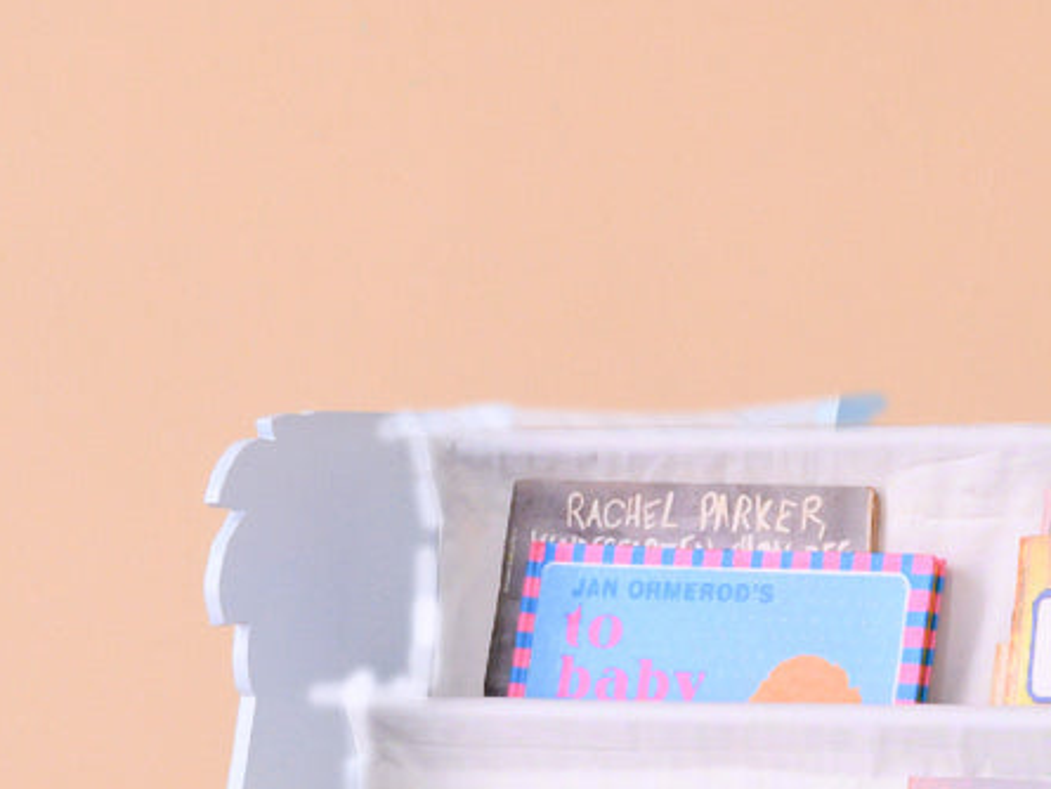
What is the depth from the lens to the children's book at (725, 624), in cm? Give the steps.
Edge pixels: (518, 618), (935, 632)
True size across the line of sight ~ 23.5 cm
Size in pixels = sqrt((935 - 518)**2 + (632 - 618)**2) = 417 px
Focal length ~ 6650 px
Depth = focal length * true size / size in pixels = 6650 * 23.5 / 417 = 374.8 cm
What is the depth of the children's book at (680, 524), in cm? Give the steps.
Edge pixels: (488, 652), (878, 497)
True size across the line of sight ~ 23.9 cm
Size in pixels = sqrt((878 - 488)**2 + (652 - 497)**2) = 420 px
Depth = focal length * true size / size in pixels = 6650 * 23.9 / 420 = 378.4 cm
